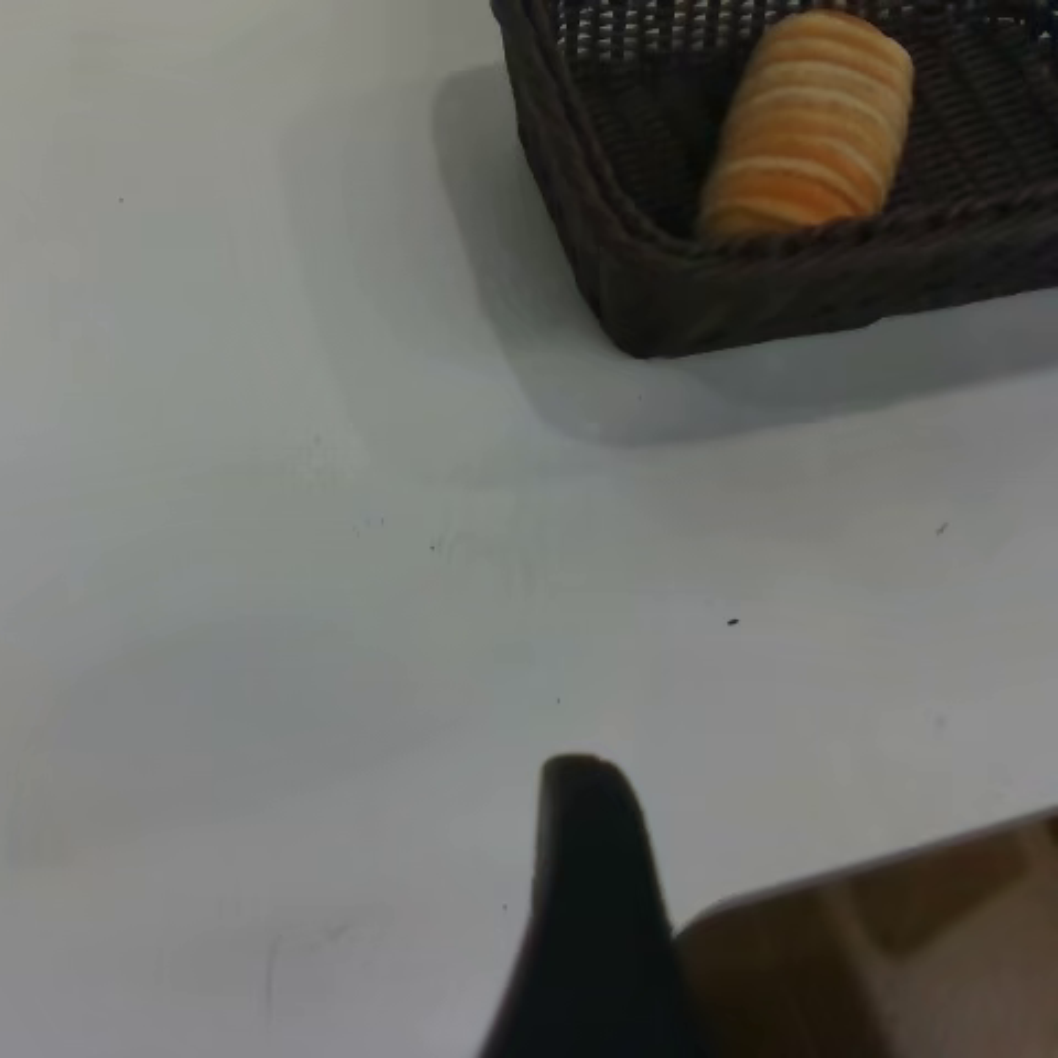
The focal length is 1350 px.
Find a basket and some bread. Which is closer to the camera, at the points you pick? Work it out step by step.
Basket: pixel (624, 82), depth ~ 57.9 cm
Bread: pixel (821, 111), depth ~ 48.8 cm
Compare the depths: 48.8 < 57.9
Answer: bread
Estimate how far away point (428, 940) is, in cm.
41.9
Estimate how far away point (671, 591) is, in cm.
47.5
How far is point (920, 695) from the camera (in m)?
0.46
